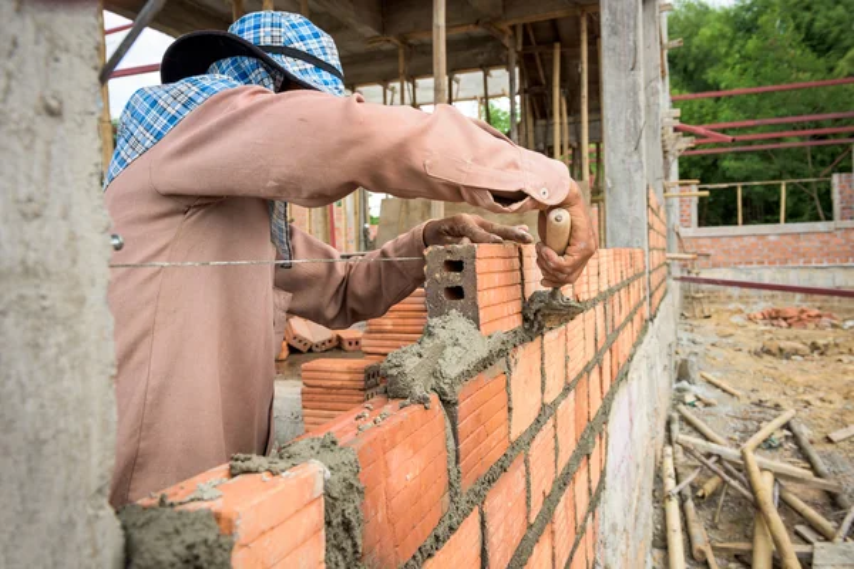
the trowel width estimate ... 8 centimeters
